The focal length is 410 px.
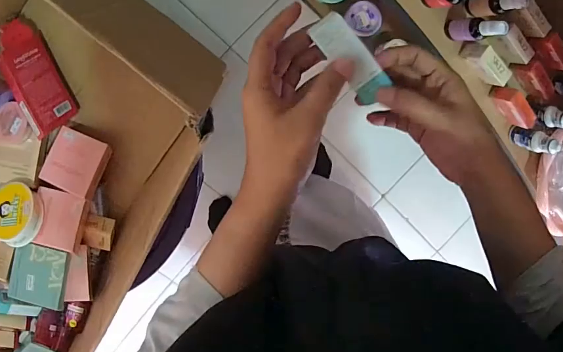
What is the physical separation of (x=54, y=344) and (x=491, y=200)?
611 mm

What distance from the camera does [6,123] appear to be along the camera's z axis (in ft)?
1.507

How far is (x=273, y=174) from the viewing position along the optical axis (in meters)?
0.280

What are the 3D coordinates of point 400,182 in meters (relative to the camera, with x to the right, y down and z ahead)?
(0.355, 0.019, 1.178)

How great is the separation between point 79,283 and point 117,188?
153 millimetres

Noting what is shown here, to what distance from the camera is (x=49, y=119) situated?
46.8 cm

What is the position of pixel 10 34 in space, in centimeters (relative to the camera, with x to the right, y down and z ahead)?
(-38.5, -20.2, 44.8)

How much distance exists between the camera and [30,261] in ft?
1.542

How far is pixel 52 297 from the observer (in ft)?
1.535

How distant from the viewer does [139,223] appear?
21.05 inches

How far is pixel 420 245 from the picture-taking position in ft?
3.983

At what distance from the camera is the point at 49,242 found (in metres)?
0.480

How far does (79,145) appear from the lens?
495mm

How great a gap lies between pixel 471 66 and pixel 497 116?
0.383 ft

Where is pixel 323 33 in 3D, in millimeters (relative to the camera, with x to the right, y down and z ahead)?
(28, -103, 276)
